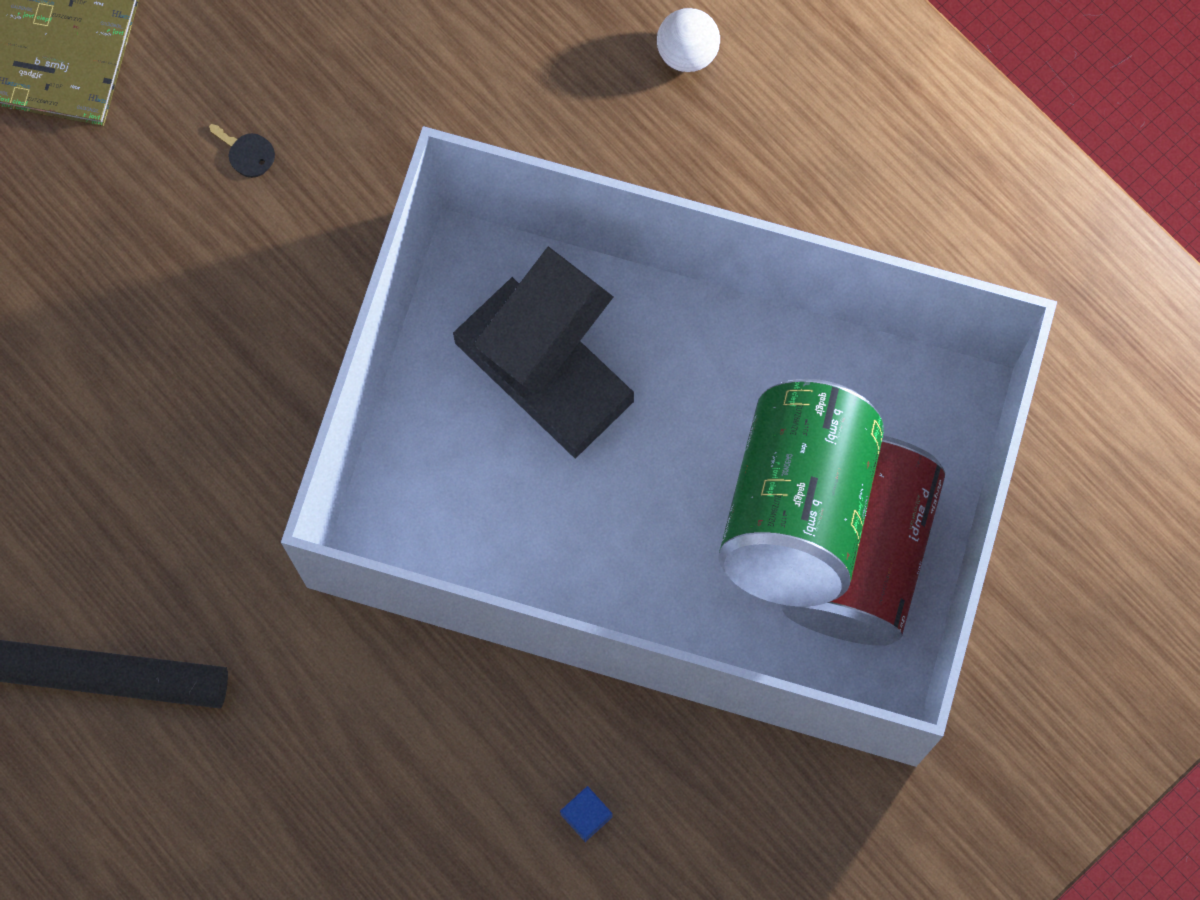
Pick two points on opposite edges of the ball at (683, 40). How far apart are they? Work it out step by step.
Physical size ≈ 3.9 cm
Edge pixels: (657, 40), (719, 40)
Apparent size = 719 − 657 = 62 px
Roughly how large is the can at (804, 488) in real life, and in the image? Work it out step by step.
Physical size ≈ 12.6 cm
Edge pixels: (776, 602), (831, 382)
Apparent size = √((831 − 776)² + (602 − 382)²) = 227 px
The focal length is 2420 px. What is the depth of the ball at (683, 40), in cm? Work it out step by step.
Distance = focal length × physical size / apparent size = 2420 × 3.9 / 62 = 152.2 cm
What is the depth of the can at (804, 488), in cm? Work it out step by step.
Distance = focal length × physical size / apparent size = 2420 × 12.6 / 227 = 134.3 cm
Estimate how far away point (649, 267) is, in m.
1.51
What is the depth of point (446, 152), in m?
1.43
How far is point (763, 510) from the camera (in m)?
1.31
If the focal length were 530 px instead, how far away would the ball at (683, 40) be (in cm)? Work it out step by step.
Distance = focal length × physical size / apparent size = 530 × 3.9 / 62 = 33.3 cm
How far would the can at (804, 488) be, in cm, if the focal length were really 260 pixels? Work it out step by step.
Distance = focal length × physical size / apparent size = 260 × 12.6 / 227 = 14.4 cm
